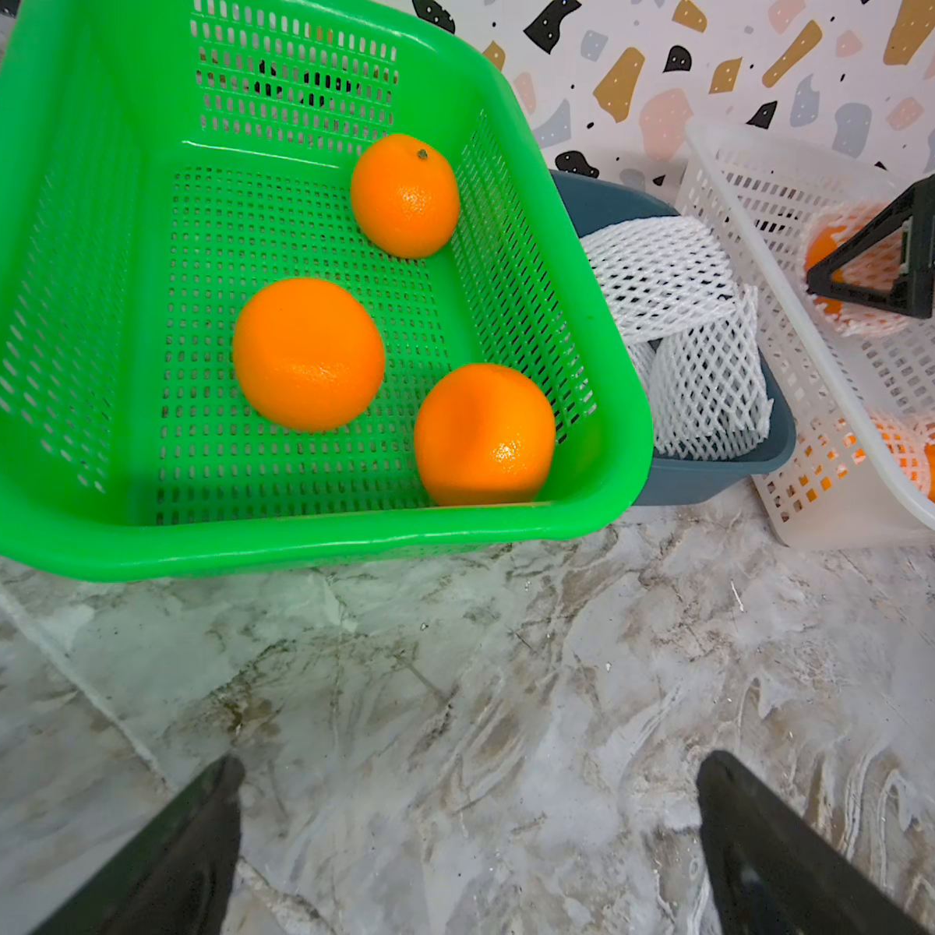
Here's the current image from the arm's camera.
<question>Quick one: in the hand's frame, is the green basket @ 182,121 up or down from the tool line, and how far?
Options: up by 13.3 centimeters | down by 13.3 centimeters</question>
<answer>up by 13.3 centimeters</answer>
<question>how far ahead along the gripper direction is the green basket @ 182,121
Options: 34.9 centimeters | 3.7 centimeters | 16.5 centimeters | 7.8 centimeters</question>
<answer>34.9 centimeters</answer>
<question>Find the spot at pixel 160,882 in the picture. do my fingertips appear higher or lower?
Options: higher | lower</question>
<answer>higher</answer>
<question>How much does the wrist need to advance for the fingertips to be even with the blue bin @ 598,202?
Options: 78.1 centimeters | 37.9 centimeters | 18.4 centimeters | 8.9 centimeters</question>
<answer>37.9 centimeters</answer>
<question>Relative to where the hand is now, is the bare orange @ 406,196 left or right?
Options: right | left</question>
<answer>left</answer>
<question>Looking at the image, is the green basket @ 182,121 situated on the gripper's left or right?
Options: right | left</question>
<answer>left</answer>
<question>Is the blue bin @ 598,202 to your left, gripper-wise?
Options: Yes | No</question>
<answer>No</answer>
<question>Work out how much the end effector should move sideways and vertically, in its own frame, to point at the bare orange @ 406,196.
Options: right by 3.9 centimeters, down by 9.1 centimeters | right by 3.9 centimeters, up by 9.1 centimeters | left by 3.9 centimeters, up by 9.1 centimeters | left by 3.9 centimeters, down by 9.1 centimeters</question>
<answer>left by 3.9 centimeters, up by 9.1 centimeters</answer>
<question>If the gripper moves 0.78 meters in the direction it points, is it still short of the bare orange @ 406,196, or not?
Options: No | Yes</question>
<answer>No</answer>
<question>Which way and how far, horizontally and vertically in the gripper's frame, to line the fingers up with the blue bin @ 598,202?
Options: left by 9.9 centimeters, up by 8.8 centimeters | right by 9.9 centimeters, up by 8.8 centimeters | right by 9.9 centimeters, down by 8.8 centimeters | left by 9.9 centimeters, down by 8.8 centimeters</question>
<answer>right by 9.9 centimeters, up by 8.8 centimeters</answer>
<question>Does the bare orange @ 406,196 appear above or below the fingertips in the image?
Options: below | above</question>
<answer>above</answer>
